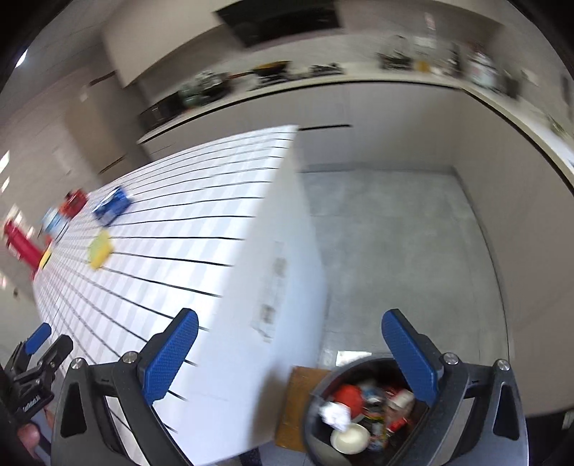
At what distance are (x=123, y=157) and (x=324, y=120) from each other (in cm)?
211.3

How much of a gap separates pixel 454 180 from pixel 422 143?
431 mm

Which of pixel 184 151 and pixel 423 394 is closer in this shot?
pixel 423 394

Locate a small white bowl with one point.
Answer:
(350, 437)

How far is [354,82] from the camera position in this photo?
111.7cm

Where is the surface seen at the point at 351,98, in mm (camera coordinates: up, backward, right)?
(1016, -1208, 422)

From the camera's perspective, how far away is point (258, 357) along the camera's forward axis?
0.36 meters

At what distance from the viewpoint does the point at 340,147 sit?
157.1 cm

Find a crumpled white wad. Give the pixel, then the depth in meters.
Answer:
(335, 414), 0.309 meters

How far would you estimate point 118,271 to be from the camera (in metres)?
0.30

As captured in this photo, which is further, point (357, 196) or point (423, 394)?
point (357, 196)

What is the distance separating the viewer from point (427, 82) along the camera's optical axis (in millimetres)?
937

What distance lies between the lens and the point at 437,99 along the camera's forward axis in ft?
3.24

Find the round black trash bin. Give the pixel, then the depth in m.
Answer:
[316,427], 0.279 m

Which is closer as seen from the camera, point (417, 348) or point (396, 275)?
point (417, 348)

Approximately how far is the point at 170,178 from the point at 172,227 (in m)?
0.22

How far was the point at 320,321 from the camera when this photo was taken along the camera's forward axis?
2.958 feet

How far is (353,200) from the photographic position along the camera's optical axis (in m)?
1.51

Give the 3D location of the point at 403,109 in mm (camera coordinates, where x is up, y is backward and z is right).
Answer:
(952, -1159, 789)

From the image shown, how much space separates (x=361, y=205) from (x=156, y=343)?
1.54 m
